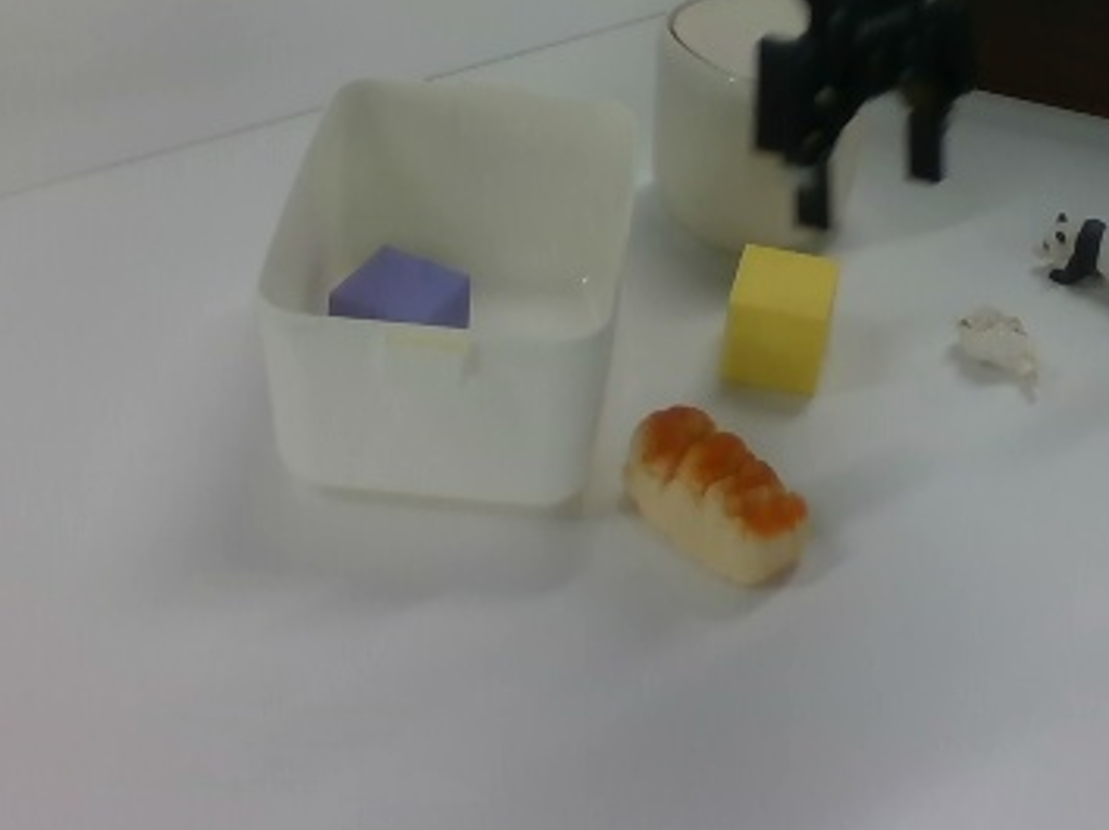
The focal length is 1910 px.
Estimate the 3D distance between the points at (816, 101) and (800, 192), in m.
0.047
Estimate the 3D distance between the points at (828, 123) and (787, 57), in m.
0.045
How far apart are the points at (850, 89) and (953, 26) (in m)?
0.090
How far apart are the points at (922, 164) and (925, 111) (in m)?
0.031
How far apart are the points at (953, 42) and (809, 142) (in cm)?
11.7
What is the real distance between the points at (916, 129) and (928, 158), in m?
0.017
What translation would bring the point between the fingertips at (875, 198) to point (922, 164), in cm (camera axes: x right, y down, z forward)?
2.8, -1.8, 2.7
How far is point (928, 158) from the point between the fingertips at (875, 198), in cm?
4.4
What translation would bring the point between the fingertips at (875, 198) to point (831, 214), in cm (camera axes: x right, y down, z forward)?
-2.6, 0.7, -4.0
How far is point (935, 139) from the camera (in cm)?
103.0
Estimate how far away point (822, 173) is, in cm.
96.7
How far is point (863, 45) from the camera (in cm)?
96.6
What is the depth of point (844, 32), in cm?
95.5
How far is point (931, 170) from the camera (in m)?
1.038
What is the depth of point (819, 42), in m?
0.953
